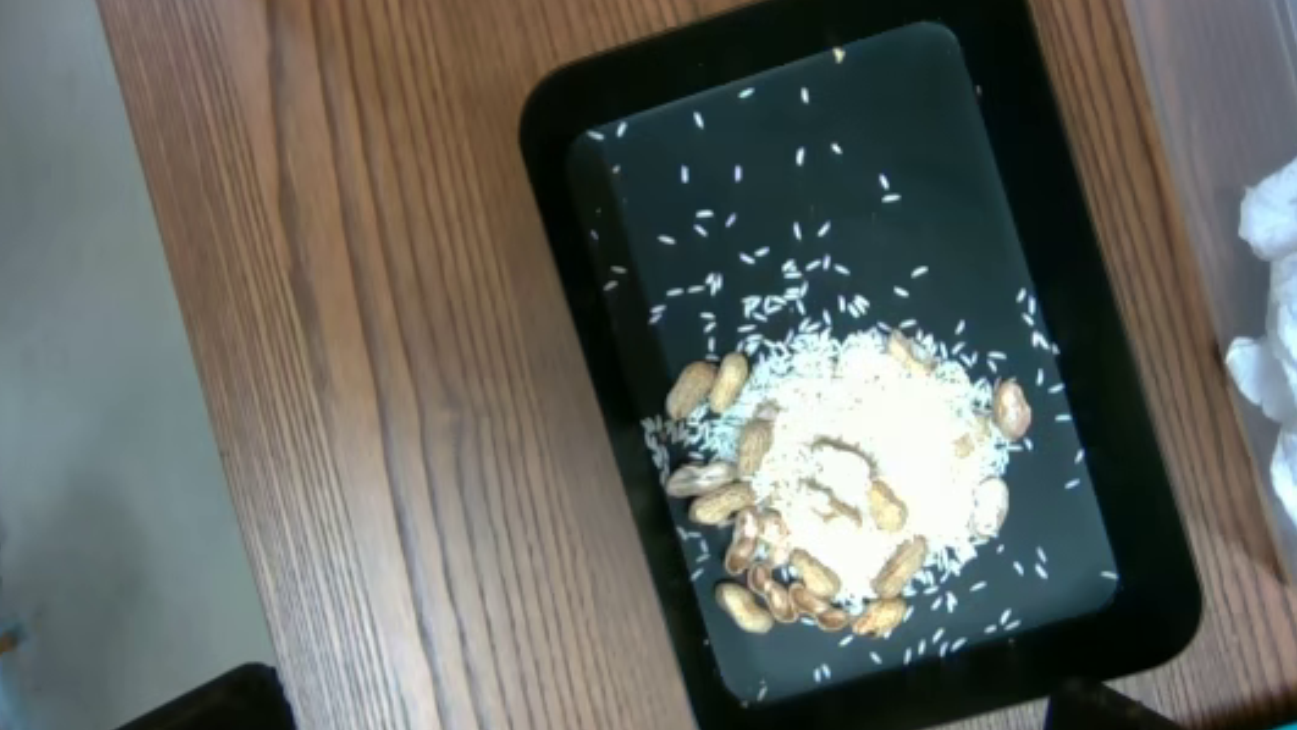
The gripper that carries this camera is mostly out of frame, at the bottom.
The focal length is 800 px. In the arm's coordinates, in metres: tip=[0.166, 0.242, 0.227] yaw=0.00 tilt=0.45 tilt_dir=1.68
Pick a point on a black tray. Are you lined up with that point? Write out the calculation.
Black tray: at (946, 62)
Spot straight below the gripper: (694, 507)
Offset right in the image ≈ 0.099 m
Offset up in the image ≈ 0.180 m
Image right, in the arm's axes = (cos(yaw), sin(yaw)) = (cos(0.00), sin(0.00)) = (1.000, 0.000)
Image up, in the arm's axes = (-sin(yaw), cos(yaw)) = (0.000, 1.000)
Move = offset right * image right + offset up * image up = 0.099 * (1.000, 0.000) + 0.180 * (0.000, 1.000) = (0.099, 0.180) m
Goal = tip + move = (0.166, 0.242) + (0.099, 0.180) = (0.265, 0.422) m
Distance to move = sqrt(0.099^2 + 0.180^2) = 0.205 m
Lined up (within 0.02 m)? 0.205 >= 0.02, so no
